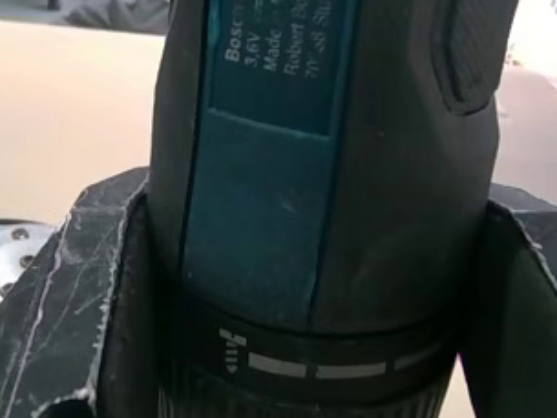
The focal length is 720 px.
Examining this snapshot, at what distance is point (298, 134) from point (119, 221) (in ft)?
0.08

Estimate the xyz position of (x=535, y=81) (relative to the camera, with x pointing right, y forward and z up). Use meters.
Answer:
(0.248, 0.685, 0.123)

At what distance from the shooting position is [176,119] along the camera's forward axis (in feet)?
0.23

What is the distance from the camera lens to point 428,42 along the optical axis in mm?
61

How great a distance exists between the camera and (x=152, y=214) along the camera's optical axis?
78 millimetres

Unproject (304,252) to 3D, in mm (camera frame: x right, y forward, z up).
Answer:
(2, 70, -4)

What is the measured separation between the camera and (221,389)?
0.08 metres

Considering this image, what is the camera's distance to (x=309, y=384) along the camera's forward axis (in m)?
0.08

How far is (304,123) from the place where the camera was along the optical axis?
0.06m

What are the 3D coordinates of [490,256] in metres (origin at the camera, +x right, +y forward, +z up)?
(0.023, 0.081, -0.005)

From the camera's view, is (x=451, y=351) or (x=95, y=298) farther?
(x=451, y=351)

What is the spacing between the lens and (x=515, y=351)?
75mm

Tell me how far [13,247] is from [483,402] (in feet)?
0.56

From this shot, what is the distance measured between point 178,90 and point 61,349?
0.084 ft

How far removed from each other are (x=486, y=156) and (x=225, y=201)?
2.7 centimetres

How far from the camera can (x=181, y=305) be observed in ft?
0.26

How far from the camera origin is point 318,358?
0.249ft

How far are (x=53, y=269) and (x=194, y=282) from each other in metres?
0.01
